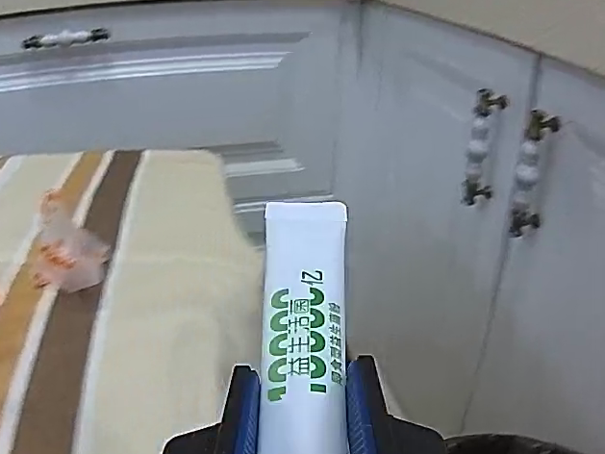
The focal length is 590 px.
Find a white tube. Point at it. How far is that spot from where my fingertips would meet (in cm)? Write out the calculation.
Where the fingertips would meet: at (306, 401), depth ≈ 12.9 cm
White tube: at (301, 443), depth ≈ 11.1 cm
Ahead = object depth - fingertip depth = 11.1 - 12.9 = -1.8 cm
Right of the fingertips ≈ -0.1 cm
Down from the fingertips ≈ 0.4 cm
Straight-line distance = sqrt(ahead^2 + right^2 + down^2) = sqrt((-1.8)^2 + (-0.1)^2 + 0.4^2) = 1.8 cm
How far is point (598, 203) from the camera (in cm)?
42.5
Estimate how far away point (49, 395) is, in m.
0.25
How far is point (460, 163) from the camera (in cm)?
62.0
